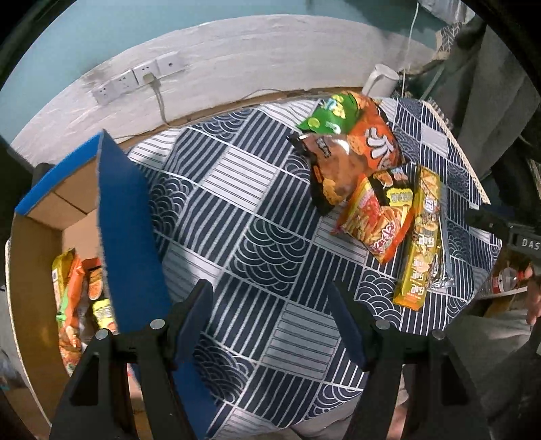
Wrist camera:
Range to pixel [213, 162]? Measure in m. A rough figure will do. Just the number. 0.25
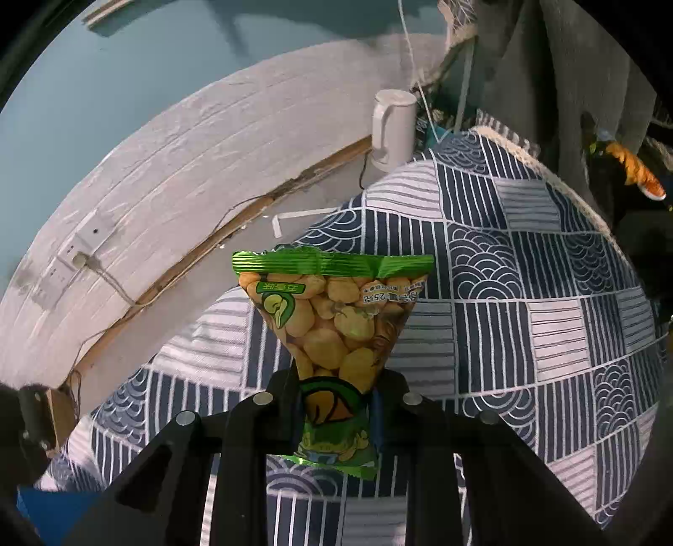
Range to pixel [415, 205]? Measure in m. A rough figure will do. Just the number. 0.21
